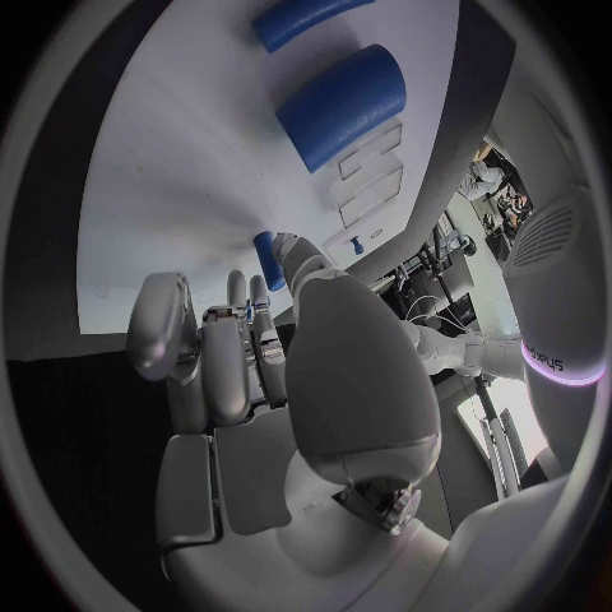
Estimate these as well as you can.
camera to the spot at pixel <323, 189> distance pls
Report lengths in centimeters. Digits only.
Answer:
14
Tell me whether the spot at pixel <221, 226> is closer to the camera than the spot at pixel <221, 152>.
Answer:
no
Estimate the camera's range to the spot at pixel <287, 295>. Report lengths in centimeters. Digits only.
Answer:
32
